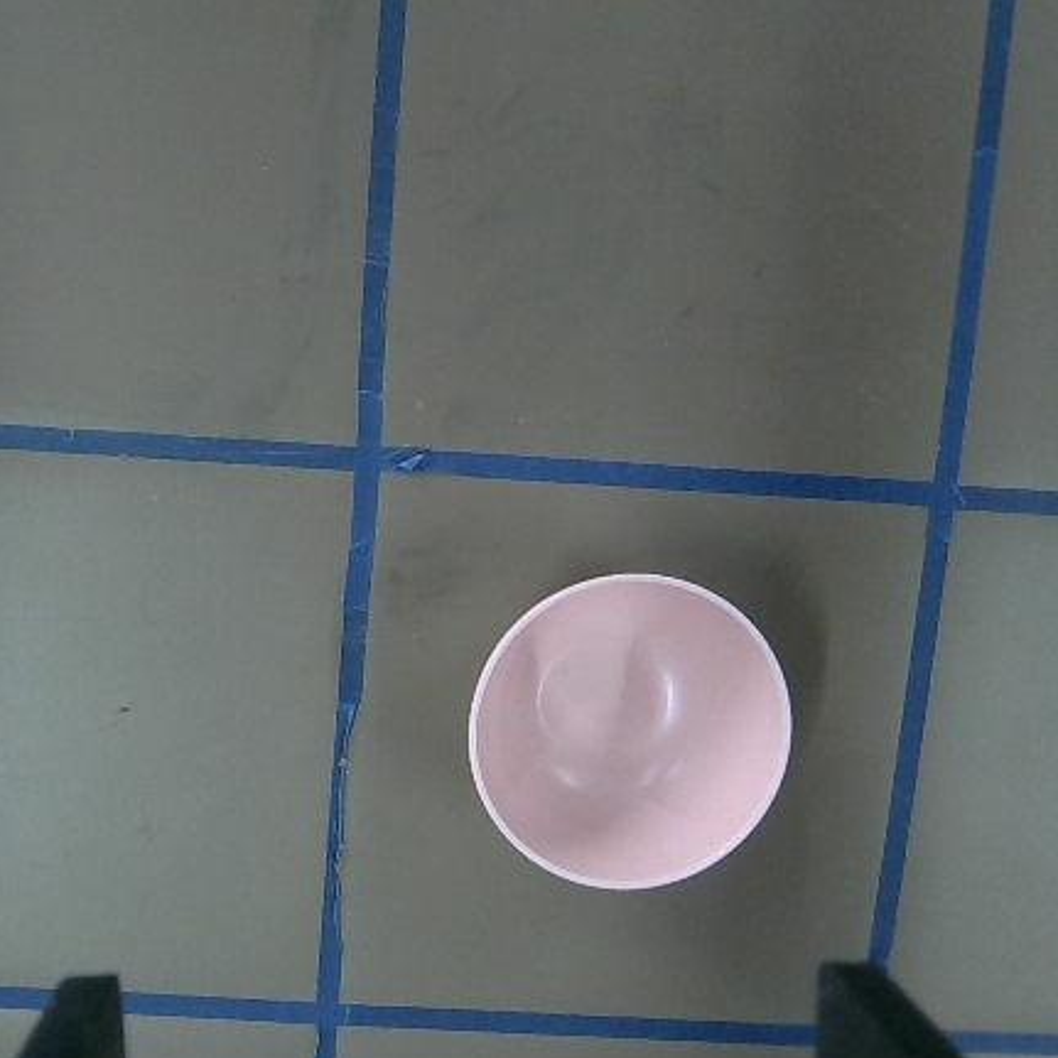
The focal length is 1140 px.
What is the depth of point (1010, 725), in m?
0.479
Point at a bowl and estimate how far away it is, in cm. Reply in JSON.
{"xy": [632, 718], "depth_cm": 47.2}
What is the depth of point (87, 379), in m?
0.449
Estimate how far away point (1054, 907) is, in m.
0.491
